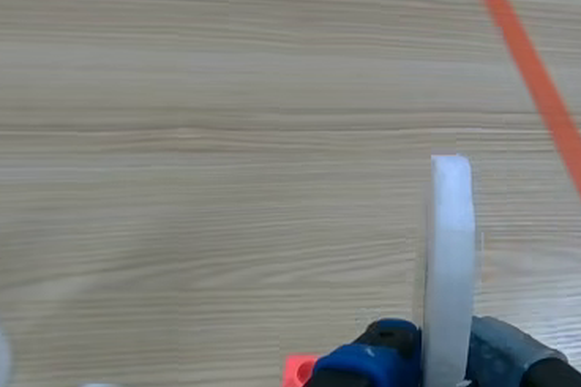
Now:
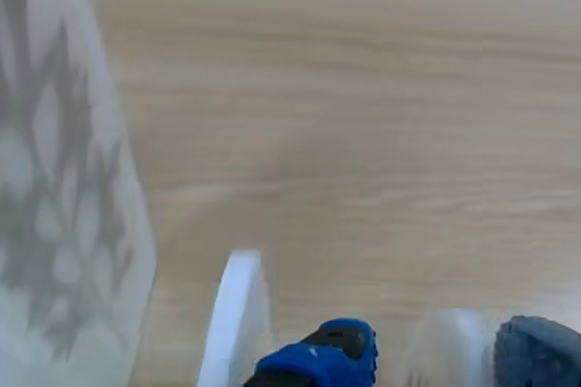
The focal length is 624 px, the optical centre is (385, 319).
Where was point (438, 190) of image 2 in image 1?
[293, 263]
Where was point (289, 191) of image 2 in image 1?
[150, 277]
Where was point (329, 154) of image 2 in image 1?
[189, 236]
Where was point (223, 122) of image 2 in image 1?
[85, 213]
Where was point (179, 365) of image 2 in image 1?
out of view
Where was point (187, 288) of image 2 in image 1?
[48, 381]
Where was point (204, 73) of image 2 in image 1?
[67, 165]
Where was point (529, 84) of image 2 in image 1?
[384, 152]
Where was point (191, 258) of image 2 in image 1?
[52, 351]
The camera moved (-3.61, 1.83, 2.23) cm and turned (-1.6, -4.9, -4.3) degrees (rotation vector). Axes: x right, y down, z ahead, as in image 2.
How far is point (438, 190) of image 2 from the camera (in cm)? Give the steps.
In image 1: (293, 263)
Lens distortion: small
Corrected for the turn = (293, 263) rotated by (1.6, 4.9, 4.3) degrees = (352, 241)
Shift in x = 352 - 438 = -86 px
Pixels from centre = 352 - 385 = -33 px
Depth = (focal length * move right - pixels from centre * move ahead) / shift = (624 * (-3.61) - (-33) * 2.23) / (-86) = (-2252.64 - (-73.59)) / (-86) = -2179.05 / (-86) = 25.3 cm
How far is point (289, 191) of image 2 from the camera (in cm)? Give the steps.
In image 1: (150, 277)
Lens distortion: small
Corrected for the turn = (150, 277) rotated by (1.6, 4.9, 4.3) degrees = (213, 246)
Shift in x = 213 - 289 = -76 px
Pixels from centre = 213 - 385 = -172 px
Depth = (focal length * move right - pixels from centre * move ahead) / shift = (624 * (-3.61) - (-172) * 2.23) / (-76) = (-2252.64 - (-383.56)) / (-76) = -1869.08 / (-76) = 24.6 cm
